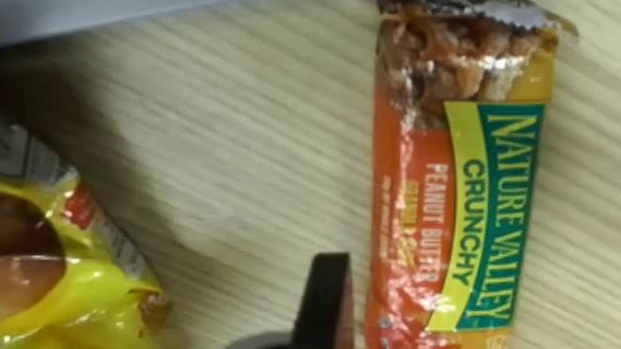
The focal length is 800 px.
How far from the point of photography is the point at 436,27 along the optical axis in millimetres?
184

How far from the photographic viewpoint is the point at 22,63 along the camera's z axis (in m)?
0.21

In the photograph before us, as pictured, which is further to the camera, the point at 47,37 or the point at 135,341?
the point at 135,341

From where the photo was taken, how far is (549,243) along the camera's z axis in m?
0.23

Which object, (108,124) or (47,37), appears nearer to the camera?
(47,37)

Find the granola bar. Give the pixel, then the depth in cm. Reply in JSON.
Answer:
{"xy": [460, 199], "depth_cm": 19.7}

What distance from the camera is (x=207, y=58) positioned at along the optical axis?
0.688 ft

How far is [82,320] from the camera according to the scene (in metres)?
0.22

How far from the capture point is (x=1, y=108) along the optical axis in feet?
0.72

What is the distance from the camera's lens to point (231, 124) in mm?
218

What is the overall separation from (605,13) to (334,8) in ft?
0.23

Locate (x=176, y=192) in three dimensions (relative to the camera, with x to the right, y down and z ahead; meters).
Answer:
(-0.036, 0.005, 0.228)

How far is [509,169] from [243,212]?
3.06 inches

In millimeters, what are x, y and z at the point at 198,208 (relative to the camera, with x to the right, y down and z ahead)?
(-31, 10, 230)

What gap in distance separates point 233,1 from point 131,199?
0.07 meters

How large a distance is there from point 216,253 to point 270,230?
17 millimetres

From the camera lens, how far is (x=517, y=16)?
18.0 centimetres
